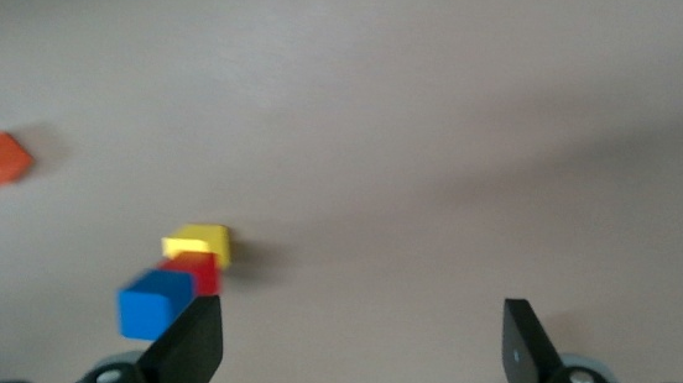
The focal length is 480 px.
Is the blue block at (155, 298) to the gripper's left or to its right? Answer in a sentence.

I'm going with left.

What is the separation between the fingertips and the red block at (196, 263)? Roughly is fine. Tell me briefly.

Close to 41 cm.

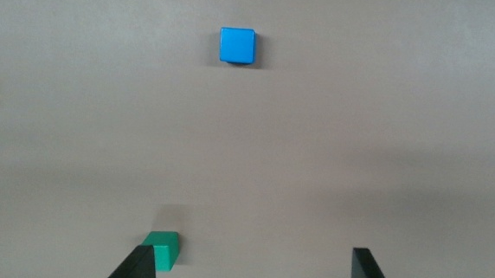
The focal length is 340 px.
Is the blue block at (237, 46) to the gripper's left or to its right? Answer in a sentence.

I'm going with left.

